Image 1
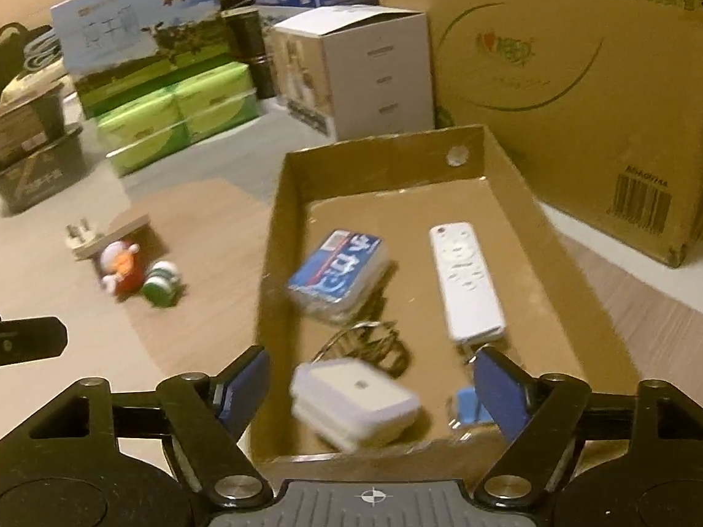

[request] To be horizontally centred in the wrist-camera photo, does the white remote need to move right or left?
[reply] left
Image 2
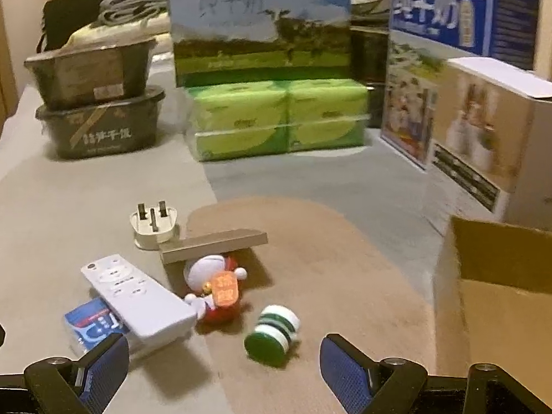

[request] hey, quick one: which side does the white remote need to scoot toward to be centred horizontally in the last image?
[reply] right
